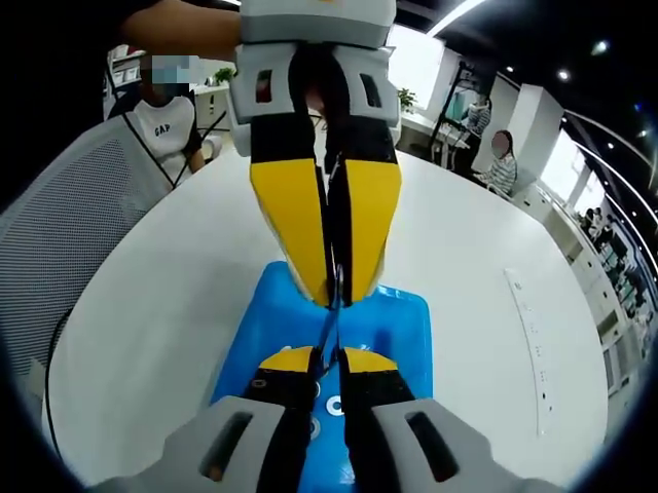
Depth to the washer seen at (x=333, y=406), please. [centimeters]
Approximately 12.8 cm
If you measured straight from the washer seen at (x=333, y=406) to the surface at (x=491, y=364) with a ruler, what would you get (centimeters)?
Approximately 18.4 cm
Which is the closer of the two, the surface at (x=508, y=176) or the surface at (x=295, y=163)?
The surface at (x=295, y=163)
